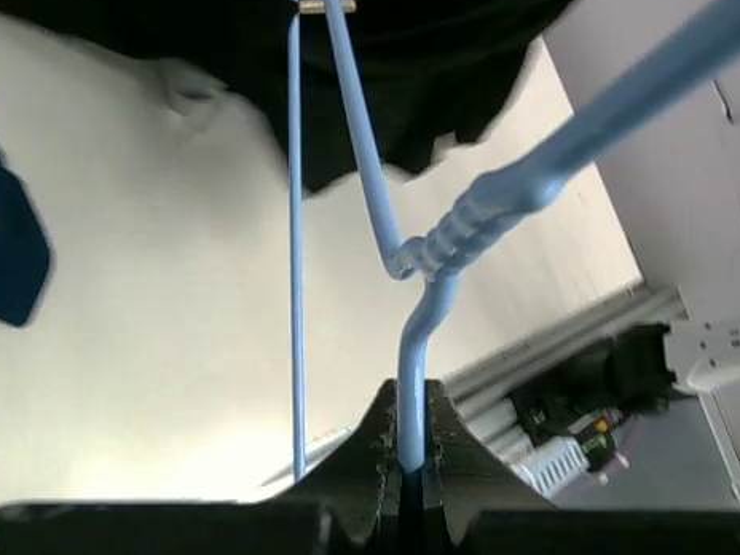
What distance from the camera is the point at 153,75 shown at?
513 millimetres

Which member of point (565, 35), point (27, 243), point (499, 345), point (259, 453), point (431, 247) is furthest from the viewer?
point (565, 35)

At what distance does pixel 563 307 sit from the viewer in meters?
0.727

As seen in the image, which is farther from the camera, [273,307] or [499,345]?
[499,345]

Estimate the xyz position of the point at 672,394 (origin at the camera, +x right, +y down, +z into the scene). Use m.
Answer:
(0.288, 0.111, 0.564)

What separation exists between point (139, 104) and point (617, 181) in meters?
0.680

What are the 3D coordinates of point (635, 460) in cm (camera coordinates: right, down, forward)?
(32.1, 22.0, 71.5)

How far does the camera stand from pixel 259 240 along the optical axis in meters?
0.523

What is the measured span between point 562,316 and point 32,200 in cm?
54.3

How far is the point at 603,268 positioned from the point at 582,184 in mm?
120

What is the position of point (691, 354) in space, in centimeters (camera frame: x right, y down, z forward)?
(29.1, 7.0, 53.7)

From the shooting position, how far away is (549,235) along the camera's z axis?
750mm

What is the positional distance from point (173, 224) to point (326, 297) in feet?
0.451

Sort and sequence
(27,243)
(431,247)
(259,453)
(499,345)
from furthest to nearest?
(499,345) > (259,453) > (27,243) > (431,247)

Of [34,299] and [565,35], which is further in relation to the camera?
[565,35]

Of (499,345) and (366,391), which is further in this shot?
(499,345)

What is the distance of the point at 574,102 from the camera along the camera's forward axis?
93.1cm

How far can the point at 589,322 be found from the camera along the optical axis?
29.10 inches

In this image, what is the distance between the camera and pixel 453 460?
0.294 ft

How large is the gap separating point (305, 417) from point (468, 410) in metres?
0.174

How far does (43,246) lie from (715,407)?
849 millimetres

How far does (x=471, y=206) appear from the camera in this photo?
0.284 feet

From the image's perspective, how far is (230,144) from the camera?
1.751ft
